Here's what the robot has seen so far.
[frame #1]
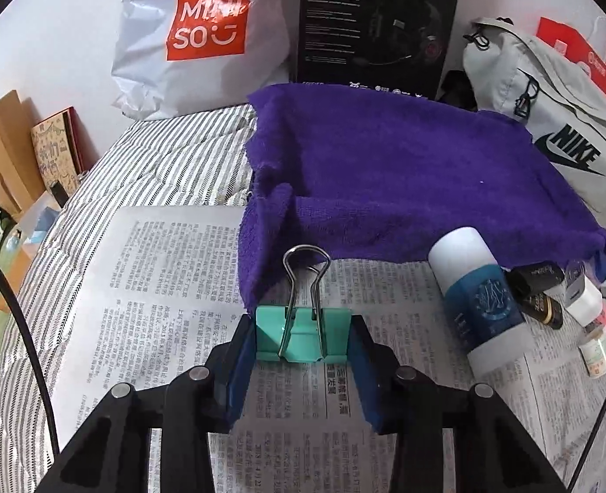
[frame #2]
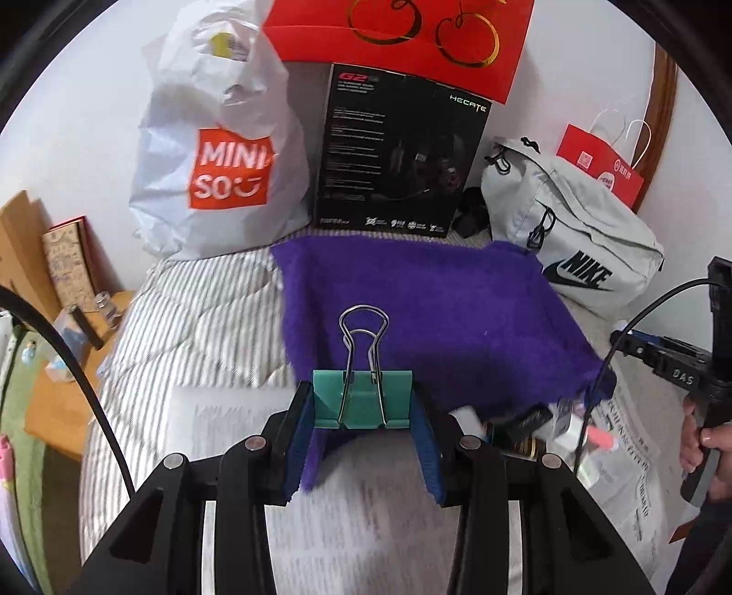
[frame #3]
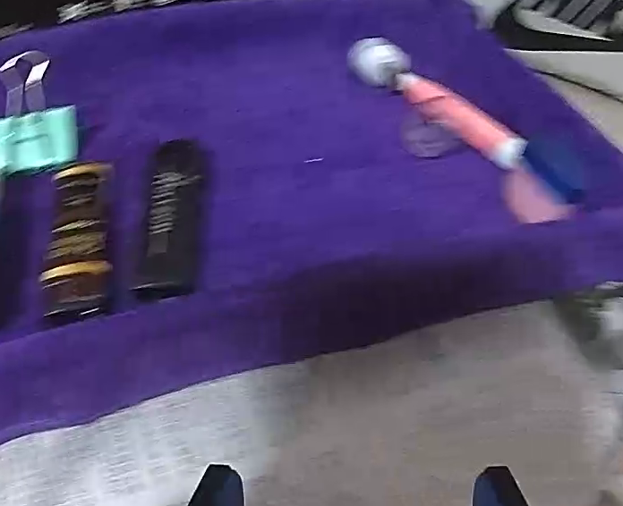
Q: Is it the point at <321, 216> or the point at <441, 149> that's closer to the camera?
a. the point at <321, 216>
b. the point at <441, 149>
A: a. the point at <321, 216>
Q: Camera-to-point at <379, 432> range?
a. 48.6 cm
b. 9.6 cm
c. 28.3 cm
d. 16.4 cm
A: d. 16.4 cm
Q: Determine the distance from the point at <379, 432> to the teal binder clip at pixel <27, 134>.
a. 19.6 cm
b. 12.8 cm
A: a. 19.6 cm
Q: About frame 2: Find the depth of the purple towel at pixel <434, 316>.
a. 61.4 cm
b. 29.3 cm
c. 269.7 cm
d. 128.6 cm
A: b. 29.3 cm
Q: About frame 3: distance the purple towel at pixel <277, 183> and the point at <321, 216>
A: 2.6 cm.
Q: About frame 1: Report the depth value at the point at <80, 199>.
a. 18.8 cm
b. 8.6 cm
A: a. 18.8 cm
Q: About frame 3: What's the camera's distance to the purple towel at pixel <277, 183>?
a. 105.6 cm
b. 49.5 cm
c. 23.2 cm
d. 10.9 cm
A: c. 23.2 cm
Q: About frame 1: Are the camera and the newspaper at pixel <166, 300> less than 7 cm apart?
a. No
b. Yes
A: a. No
